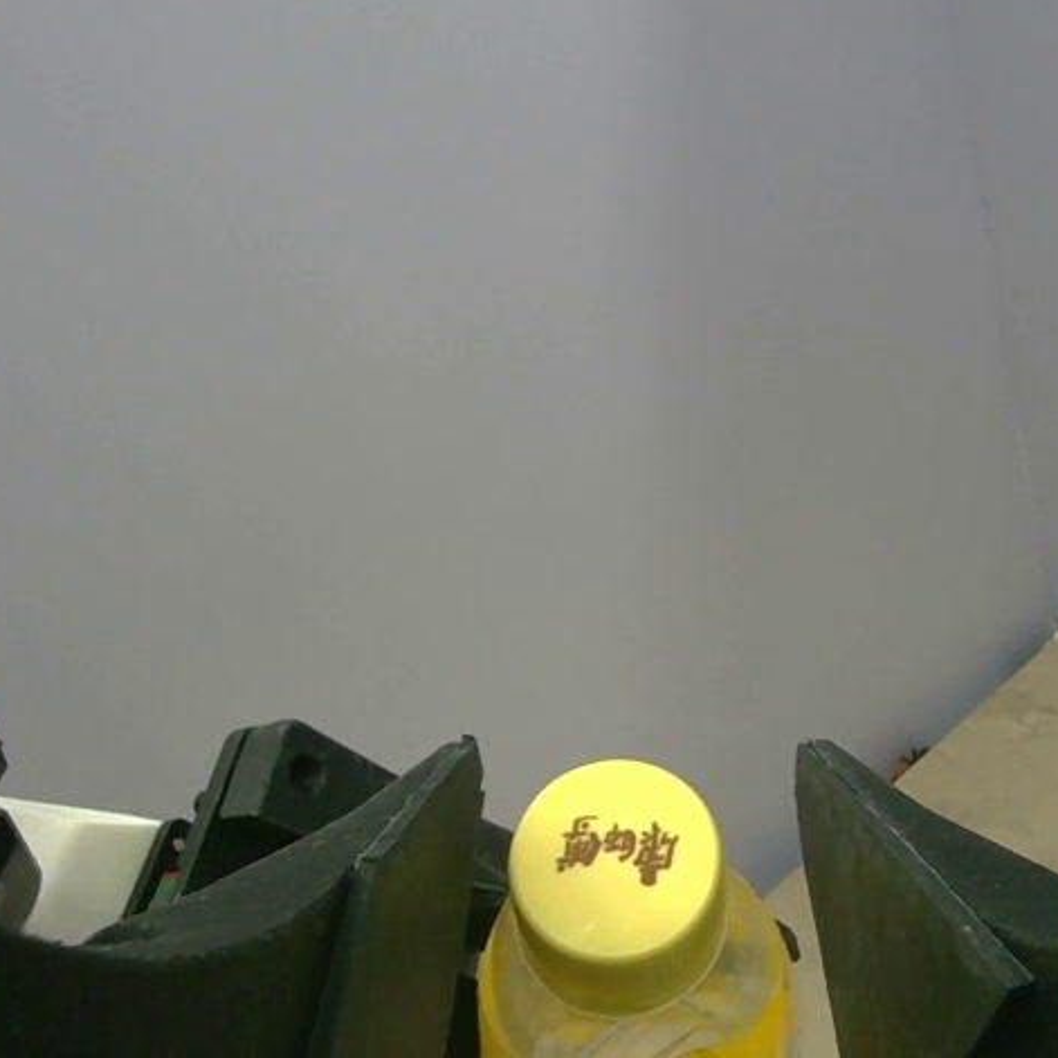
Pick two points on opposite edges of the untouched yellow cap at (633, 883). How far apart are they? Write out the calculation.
Physical span ≈ 2.5 cm
Edges: (515, 911), (722, 862)
Span in the image = √((722 − 515)² + (911 − 862)²) = 213 px
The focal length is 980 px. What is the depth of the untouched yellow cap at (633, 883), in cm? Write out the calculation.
Depth = focal length × physical span / span in the image = 980 × 2.5 / 213 = 11.5 cm
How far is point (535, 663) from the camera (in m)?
0.66
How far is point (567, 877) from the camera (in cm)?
11.3
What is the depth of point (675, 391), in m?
0.66
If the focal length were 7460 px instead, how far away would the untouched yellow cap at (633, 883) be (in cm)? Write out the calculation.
Depth = focal length × physical span / span in the image = 7460 × 2.5 / 213 = 87.6 cm
